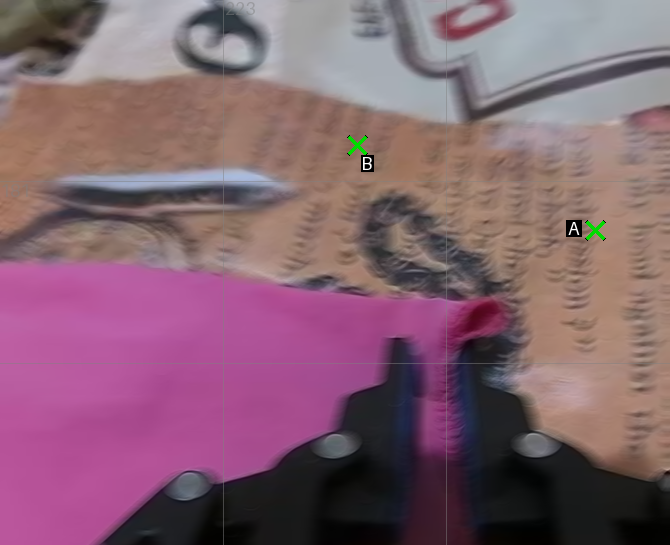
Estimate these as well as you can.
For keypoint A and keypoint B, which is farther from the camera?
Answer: Keypoint B.
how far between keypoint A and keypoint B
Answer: Around 9.3 cm.
